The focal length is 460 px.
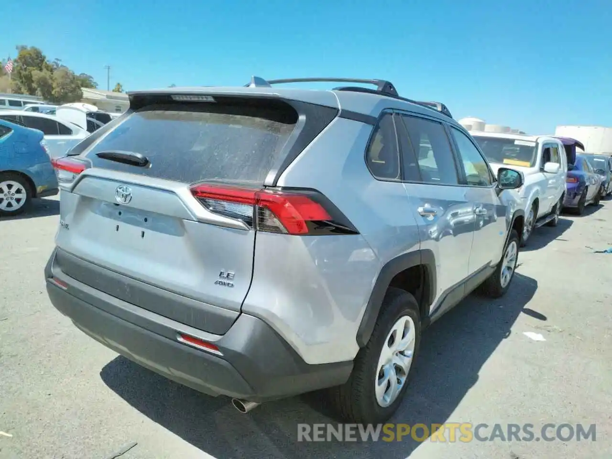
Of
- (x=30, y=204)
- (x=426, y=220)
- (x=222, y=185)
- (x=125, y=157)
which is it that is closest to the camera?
(x=222, y=185)

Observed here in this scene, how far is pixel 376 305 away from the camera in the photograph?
7.68 ft

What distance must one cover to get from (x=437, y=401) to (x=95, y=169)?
8.42ft

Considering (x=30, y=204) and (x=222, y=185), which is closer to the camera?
(x=222, y=185)

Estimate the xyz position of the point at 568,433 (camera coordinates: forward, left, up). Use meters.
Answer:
(2.88, -1.63, -1.27)

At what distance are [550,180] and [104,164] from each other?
8233 mm

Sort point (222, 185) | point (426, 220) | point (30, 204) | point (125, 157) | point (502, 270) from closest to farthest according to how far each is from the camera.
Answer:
point (222, 185) → point (125, 157) → point (426, 220) → point (502, 270) → point (30, 204)

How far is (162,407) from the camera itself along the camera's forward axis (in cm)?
281

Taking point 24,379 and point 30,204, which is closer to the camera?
point 24,379

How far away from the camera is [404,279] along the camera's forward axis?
2.92m

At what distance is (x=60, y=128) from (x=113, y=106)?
5315 centimetres

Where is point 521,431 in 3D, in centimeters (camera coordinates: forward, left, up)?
(286, -133, -125)

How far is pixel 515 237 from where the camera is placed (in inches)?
208

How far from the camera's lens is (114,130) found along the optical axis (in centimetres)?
279

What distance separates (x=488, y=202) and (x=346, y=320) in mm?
2468

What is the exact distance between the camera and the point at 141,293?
88.0 inches

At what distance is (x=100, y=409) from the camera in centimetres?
275

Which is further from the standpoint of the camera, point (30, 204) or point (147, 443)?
point (30, 204)

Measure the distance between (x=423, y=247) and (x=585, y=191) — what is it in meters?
11.5

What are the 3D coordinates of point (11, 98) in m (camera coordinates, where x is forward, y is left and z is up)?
(31.48, 19.95, 8.90)

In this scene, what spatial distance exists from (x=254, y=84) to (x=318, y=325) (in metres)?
1.47

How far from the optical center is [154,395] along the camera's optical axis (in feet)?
9.59

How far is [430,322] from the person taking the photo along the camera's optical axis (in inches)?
127
